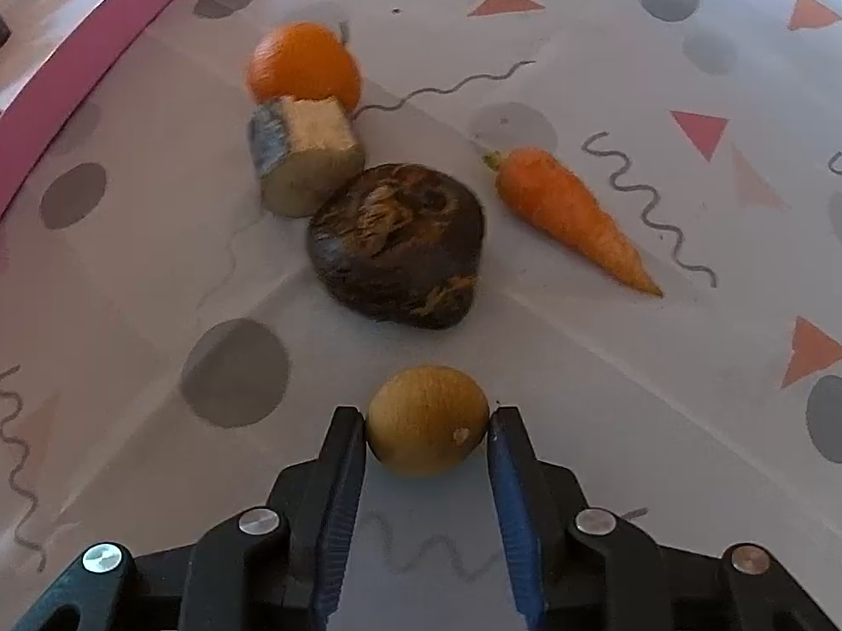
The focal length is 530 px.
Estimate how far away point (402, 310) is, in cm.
13.2
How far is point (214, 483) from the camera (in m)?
0.123
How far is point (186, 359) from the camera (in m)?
0.138
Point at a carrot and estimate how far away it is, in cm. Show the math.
Pixel: (538, 189)
Edge pixels: (497, 152), (662, 294)
Apparent span = sqrt((662 - 497)^2 + (294 - 152)^2) = 218 px
True span ≈ 6.7 cm
Depth = focal length * true span / apparent span = 530 * 6.7 / 218 = 16.3 cm
